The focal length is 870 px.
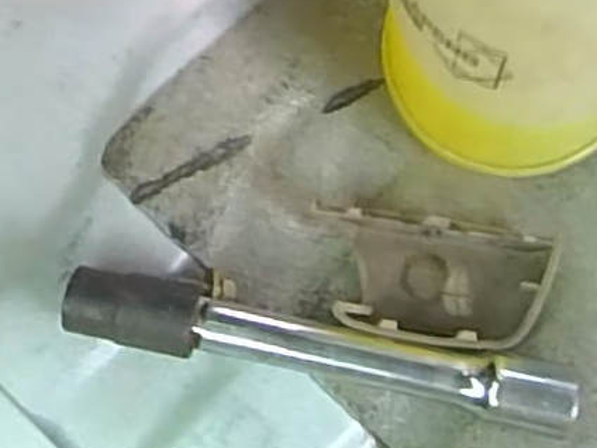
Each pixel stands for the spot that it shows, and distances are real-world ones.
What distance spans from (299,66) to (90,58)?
0.236ft

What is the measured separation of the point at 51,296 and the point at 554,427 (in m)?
0.157

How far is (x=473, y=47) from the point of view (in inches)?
8.03

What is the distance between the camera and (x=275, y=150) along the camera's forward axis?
0.293 meters

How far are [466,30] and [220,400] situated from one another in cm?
13.3

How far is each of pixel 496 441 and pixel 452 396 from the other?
26 millimetres

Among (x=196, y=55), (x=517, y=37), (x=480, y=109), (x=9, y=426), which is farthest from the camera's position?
(x=196, y=55)

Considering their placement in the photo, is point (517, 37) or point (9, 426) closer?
point (517, 37)

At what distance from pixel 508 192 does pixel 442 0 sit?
10.6 centimetres

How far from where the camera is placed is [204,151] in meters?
0.282

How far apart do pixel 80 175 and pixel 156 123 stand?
3.0 cm

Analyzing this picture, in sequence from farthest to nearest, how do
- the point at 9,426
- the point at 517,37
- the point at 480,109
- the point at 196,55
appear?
the point at 196,55
the point at 9,426
the point at 480,109
the point at 517,37

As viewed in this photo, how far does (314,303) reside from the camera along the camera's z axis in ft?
0.888

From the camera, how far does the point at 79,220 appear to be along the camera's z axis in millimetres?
276

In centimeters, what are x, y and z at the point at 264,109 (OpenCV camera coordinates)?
(-1.1, -3.8, 28.8)

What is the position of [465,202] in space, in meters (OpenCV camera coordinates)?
(0.054, -0.007, 0.283)

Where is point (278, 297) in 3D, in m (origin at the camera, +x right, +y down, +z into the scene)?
(-0.007, 0.024, 0.276)

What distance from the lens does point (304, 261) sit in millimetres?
280

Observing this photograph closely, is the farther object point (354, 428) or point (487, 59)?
point (354, 428)

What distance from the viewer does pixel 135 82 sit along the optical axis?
0.956 feet

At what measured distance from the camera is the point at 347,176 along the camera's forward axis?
0.948 ft

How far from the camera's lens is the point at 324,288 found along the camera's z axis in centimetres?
27.5
